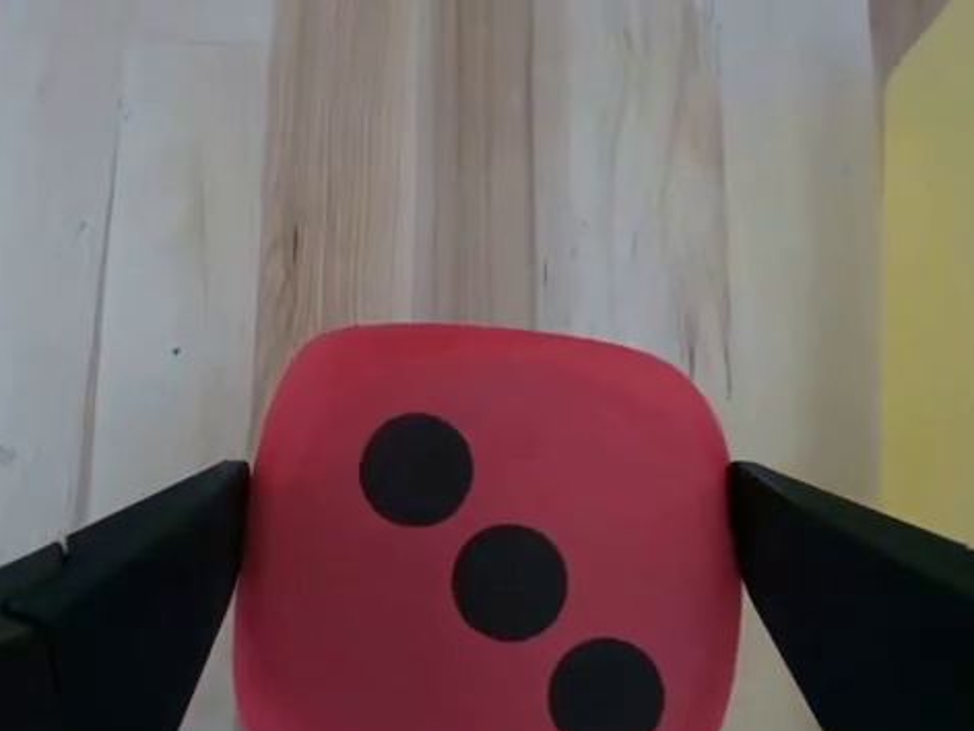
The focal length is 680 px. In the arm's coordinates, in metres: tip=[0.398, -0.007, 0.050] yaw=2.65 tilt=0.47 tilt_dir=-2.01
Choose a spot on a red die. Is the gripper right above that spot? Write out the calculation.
Red die: pixel (492, 595)
Spot straight below the gripper: (493, 487)
Offset right in the picture ≈ 0.000 m
Offset up in the picture ≈ -0.016 m
Picture right, in the arm's axes = (cos(yaw), sin(yaw)) = (cos(2.65), sin(2.65)) = (-0.882, 0.472)
Picture up, in the arm's axes = (-sin(yaw), cos(yaw)) = (-0.472, -0.882)
Move = offset right × picture right + offset up × picture up = 0.000 × (-0.882, 0.472) + (-0.016) × (-0.472, -0.882) = (0.008, 0.014) m
Goal = tip + move = (0.398, -0.007) + (0.008, 0.014) = (0.406, 0.007) m
Distance to move = √(0.008² + 0.014²) = 0.016 m
Lined up (within 0.02 m)? 0.016 < 0.02, so yes
